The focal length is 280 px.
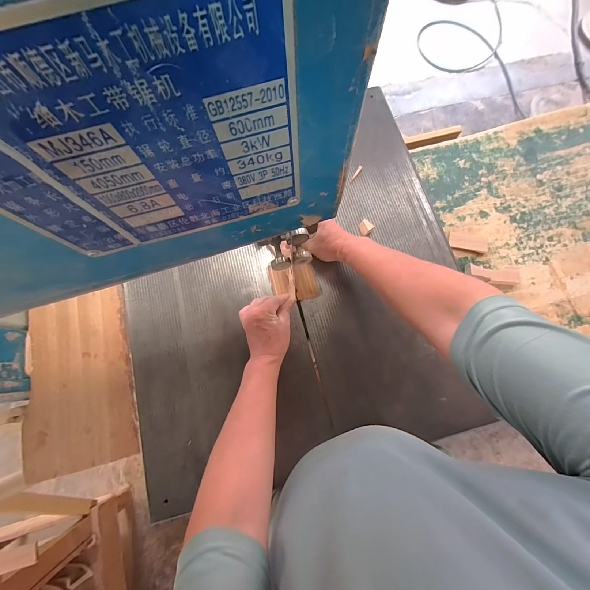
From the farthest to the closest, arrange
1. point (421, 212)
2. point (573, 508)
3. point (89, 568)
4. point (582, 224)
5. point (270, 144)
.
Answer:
point (89, 568)
point (582, 224)
point (421, 212)
point (573, 508)
point (270, 144)

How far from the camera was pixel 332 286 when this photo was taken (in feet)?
1.805

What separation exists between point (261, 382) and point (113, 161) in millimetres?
360

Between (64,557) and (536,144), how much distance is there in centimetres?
182.1

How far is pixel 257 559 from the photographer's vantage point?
0.877 feet

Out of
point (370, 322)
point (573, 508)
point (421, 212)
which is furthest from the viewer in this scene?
point (421, 212)

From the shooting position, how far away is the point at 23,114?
0.078 meters

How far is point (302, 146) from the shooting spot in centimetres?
11.7

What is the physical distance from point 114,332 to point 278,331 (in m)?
0.326

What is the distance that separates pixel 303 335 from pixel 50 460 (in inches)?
19.07

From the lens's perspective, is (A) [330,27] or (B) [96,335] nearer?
(A) [330,27]

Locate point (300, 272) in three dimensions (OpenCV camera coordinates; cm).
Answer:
(1.1, -4.6, 55.4)

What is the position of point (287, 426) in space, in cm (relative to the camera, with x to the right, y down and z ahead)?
(-1.4, 22.8, 47.6)

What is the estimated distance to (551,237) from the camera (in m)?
0.691

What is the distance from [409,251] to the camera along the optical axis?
1.866ft

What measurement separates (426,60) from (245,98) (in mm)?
2424

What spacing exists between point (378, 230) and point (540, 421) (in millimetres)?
436

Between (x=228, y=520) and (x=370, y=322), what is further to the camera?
(x=370, y=322)

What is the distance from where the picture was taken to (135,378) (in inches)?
20.00

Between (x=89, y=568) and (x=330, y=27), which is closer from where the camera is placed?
(x=330, y=27)

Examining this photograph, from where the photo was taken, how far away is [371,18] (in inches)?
3.09

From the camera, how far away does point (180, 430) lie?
1.596 ft

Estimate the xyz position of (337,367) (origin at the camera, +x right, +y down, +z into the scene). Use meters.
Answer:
(0.080, 0.135, 0.514)
